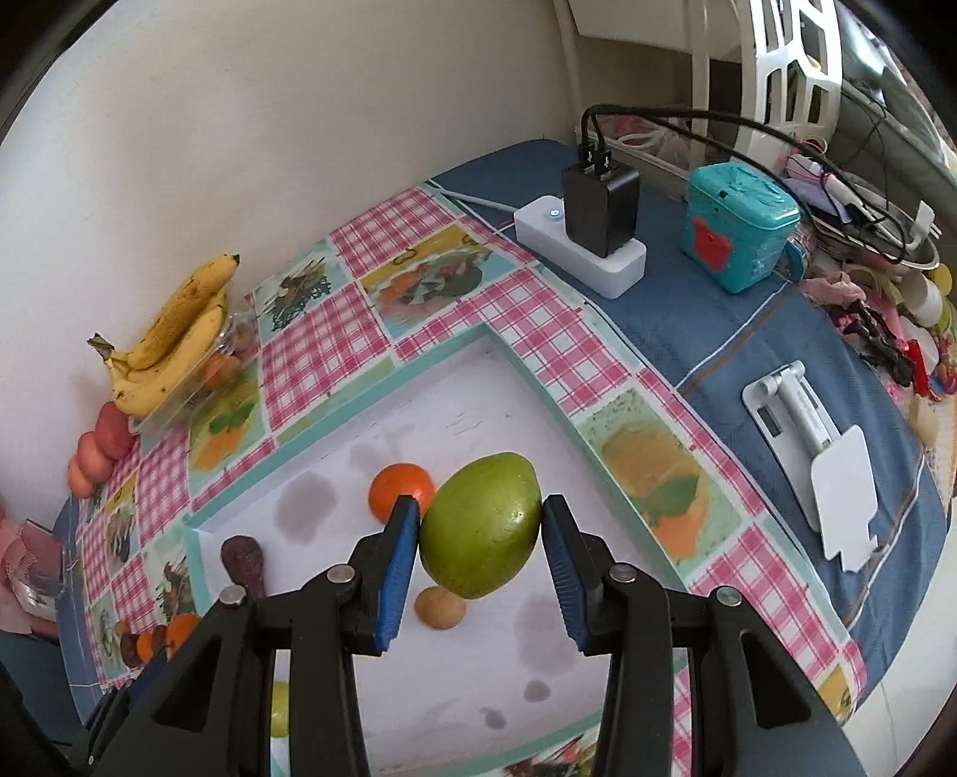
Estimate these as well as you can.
i need the depth for the green mango at <479, 524>
Use cm. Reply in plain English.
The camera is 10.3 centimetres from the green mango at <479, 524>.
Judging by the image, how wide do you think the green mango at <479, 524> is? Use cm. Reply in plain English.
About 3.5 centimetres, judging by the image.
